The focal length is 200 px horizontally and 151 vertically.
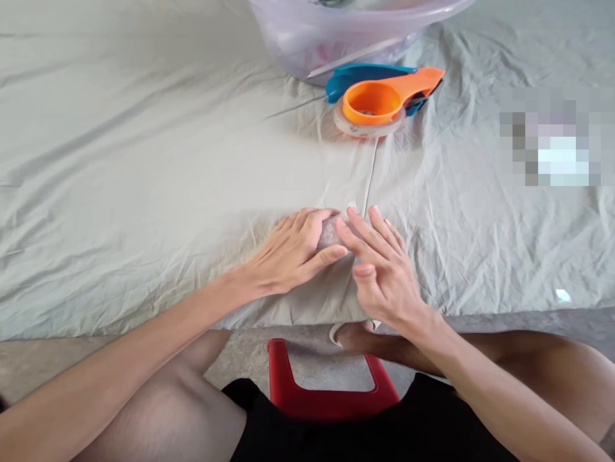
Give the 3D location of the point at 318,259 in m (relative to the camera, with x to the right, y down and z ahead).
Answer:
(0.011, 0.039, 0.211)

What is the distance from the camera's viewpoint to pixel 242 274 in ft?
0.737

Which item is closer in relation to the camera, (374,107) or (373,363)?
(374,107)

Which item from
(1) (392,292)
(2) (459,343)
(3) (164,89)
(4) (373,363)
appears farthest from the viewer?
(4) (373,363)

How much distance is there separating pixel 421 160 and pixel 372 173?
83 millimetres

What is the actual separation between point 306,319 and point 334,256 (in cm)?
13.7

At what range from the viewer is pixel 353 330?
0.656m

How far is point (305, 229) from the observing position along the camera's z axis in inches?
8.94

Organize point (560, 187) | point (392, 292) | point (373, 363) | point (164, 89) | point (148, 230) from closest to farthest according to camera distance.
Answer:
point (392, 292) < point (148, 230) < point (164, 89) < point (560, 187) < point (373, 363)

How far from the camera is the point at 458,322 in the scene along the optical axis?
0.828 metres

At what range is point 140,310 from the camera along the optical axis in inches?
9.93

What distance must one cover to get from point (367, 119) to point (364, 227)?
20.6cm

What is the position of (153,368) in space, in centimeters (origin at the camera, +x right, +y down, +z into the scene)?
(-14.1, 16.6, 17.5)

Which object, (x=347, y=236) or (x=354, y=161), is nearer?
(x=347, y=236)

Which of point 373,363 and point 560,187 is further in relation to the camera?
point 373,363

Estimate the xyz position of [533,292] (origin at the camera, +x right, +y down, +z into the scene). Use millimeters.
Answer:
(325, 118, 309)

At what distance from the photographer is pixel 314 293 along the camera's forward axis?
27.3cm

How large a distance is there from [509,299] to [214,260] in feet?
1.393

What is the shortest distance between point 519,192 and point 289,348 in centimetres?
84.6

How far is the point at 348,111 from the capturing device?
283mm

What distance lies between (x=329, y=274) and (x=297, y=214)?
118 mm

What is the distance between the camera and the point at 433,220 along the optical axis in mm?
313

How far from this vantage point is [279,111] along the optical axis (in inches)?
12.78
